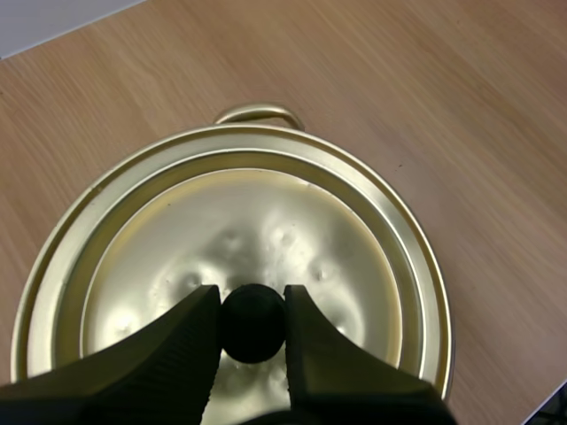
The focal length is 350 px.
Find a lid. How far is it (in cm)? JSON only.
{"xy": [227, 205], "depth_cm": 16.3}
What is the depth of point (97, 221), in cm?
14.8
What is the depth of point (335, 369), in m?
0.062
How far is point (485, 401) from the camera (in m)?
0.214
